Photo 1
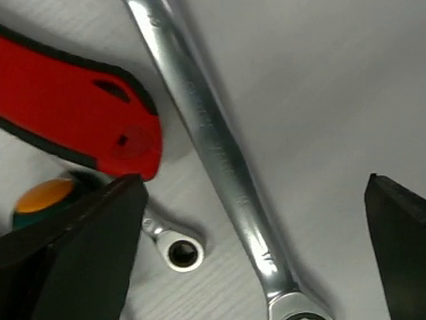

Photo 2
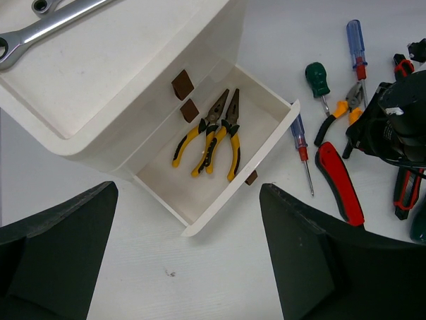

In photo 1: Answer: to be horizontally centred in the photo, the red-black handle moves right.
